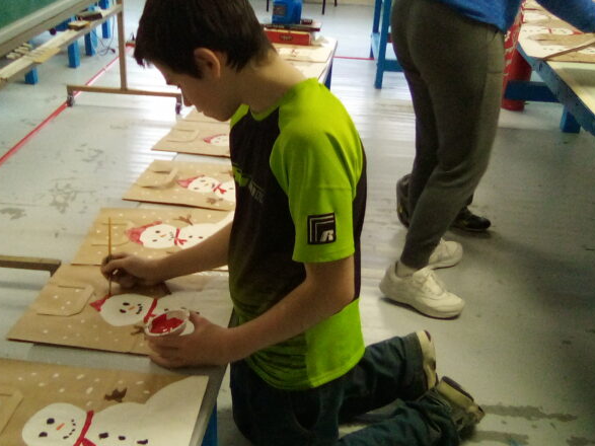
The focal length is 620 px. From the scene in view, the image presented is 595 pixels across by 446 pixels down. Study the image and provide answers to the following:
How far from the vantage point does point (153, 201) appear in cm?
152

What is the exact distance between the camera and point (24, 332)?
104cm

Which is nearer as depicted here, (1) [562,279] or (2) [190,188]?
(2) [190,188]

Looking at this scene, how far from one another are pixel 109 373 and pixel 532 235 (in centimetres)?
158

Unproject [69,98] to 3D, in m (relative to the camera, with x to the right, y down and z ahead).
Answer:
(-1.09, -0.60, 2.93)

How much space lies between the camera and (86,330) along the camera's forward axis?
1.06 m

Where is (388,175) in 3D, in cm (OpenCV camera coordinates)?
(35, -18, 246)

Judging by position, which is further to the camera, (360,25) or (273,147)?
(360,25)

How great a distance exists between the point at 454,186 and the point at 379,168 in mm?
925

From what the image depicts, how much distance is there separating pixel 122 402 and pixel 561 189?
2.01m

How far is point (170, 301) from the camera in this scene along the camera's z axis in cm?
115

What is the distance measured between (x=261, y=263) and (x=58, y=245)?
1.11 m

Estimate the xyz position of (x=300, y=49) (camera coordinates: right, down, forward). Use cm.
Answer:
(1, -72, 260)

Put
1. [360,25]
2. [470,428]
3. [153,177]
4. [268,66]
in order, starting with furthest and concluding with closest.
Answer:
[360,25] → [153,177] → [470,428] → [268,66]

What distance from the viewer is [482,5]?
1.40m

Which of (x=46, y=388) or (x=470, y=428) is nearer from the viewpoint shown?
(x=46, y=388)

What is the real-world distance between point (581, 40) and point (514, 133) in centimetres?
99

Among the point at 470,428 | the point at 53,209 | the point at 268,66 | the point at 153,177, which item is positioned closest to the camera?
the point at 268,66

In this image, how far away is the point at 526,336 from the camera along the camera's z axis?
1.66 m

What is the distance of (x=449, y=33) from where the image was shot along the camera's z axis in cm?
142

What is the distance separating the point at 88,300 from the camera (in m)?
1.14

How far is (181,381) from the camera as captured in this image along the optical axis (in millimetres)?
947

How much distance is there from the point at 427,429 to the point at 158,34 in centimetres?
88
